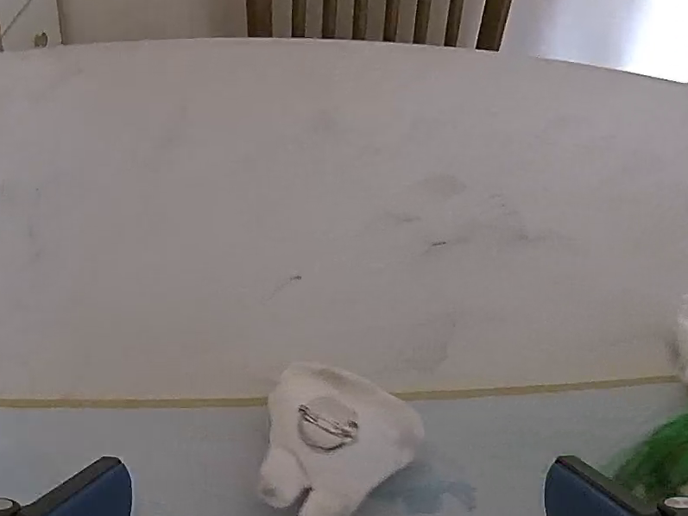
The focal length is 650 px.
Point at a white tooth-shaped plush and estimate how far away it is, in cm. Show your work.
Pixel: (338, 432)
Opposite edges: (297, 499), (368, 381)
Span in pixels = sqrt((368 - 297)^2 + (499 - 381)^2) = 138 px
Physical span: about 4.6 cm
Distance from the camera = focal length * physical span / span in pixels = 650 * 4.6 / 138 = 21.7 cm
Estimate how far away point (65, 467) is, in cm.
20.8
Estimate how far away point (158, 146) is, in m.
0.339
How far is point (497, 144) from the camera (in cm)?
36.5
